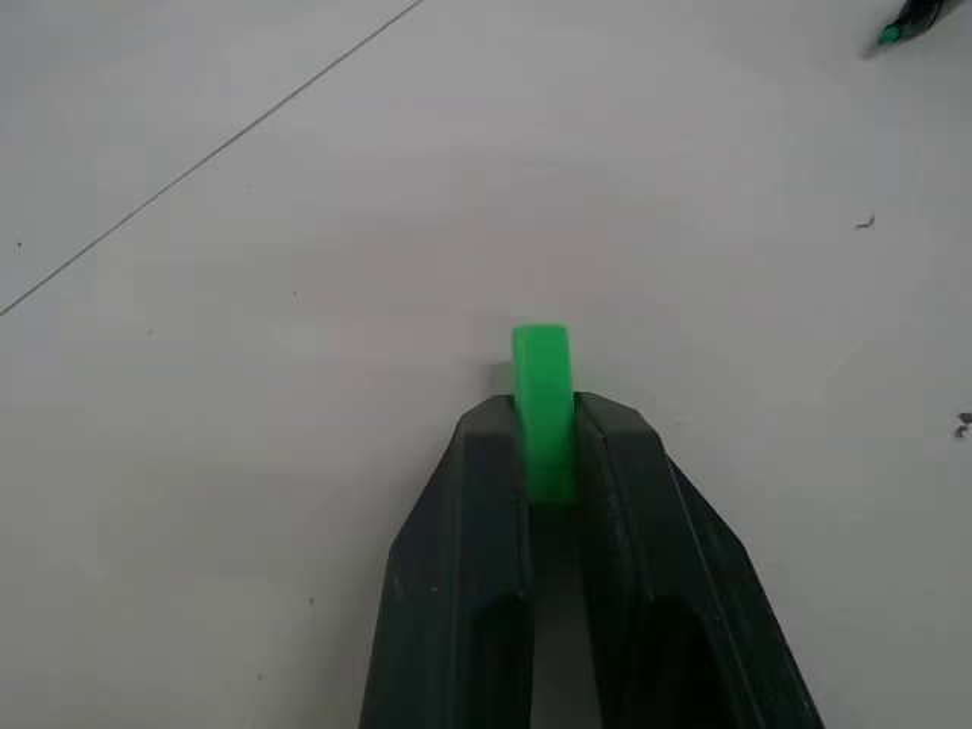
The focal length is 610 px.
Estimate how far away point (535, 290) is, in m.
0.12
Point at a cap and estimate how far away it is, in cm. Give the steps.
Location: (542, 401)
Opposite edges: (538, 324), (550, 503)
Apparent span = √((550 − 538)² + (503 − 324)²) = 179 px
Physical span ≈ 2.9 cm
Depth = focal length × physical span ÷ apparent span = 610 × 2.9 ÷ 179 = 9.9 cm
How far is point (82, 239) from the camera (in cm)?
14.4
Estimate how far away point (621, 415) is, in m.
0.08
